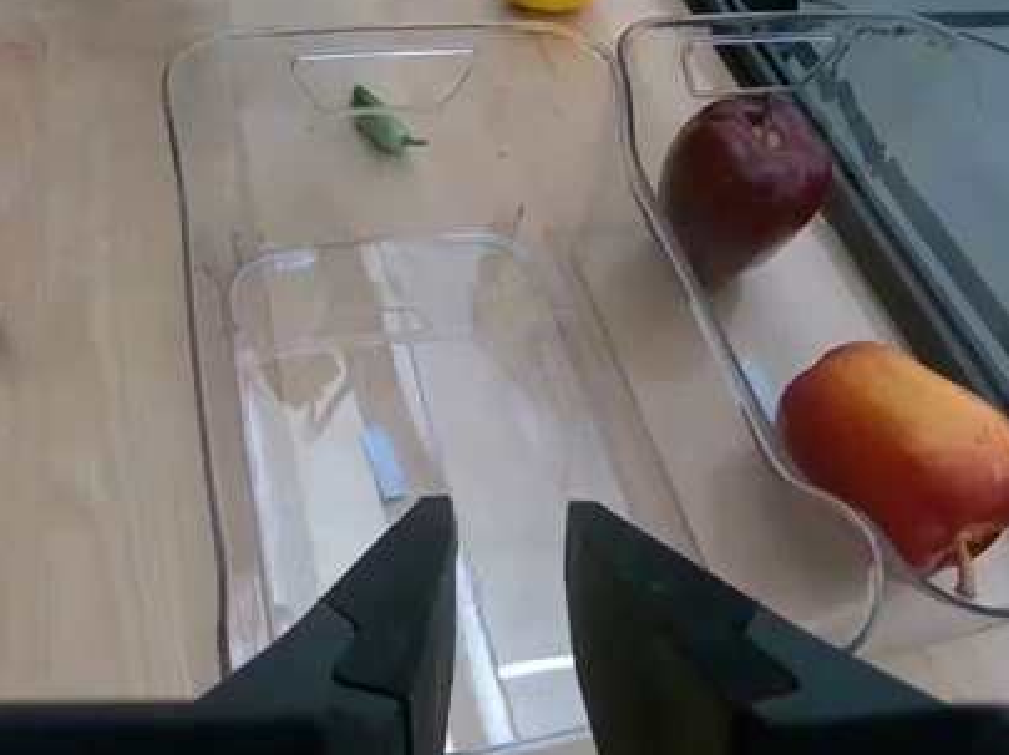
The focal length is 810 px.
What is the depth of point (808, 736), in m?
0.053
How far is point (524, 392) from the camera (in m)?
0.354
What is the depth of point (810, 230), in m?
0.432
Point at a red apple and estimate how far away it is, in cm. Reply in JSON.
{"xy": [746, 175], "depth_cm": 33.5}
